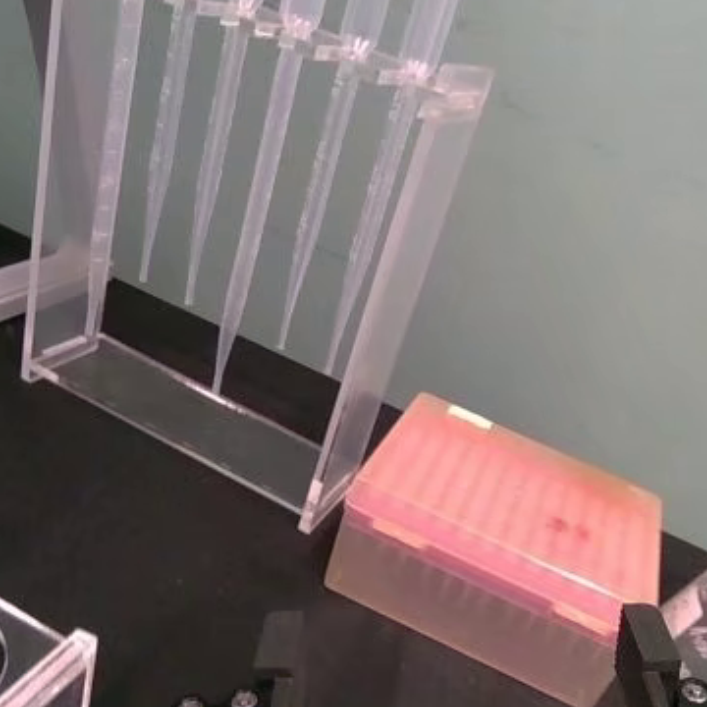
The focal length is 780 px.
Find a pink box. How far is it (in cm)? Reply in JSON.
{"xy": [493, 543], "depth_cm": 27.2}
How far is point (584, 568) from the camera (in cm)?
27.3
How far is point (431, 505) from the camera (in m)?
0.278
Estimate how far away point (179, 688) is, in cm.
24.7
